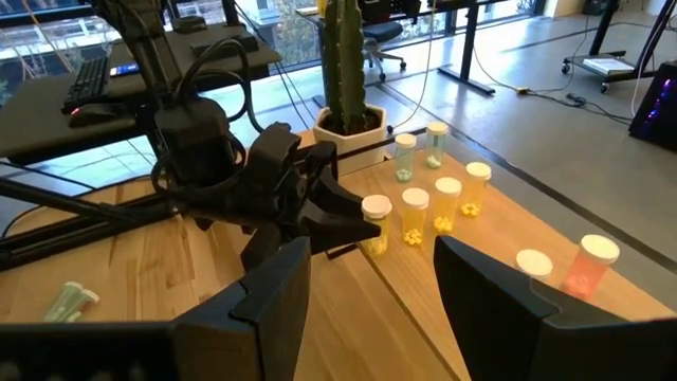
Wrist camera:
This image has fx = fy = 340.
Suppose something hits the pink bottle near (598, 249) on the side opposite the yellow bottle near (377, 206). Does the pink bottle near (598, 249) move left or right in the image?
left

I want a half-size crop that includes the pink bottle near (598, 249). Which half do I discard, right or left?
left

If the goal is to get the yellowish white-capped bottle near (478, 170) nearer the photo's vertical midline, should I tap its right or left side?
right

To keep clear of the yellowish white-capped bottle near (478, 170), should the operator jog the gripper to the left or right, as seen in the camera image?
left

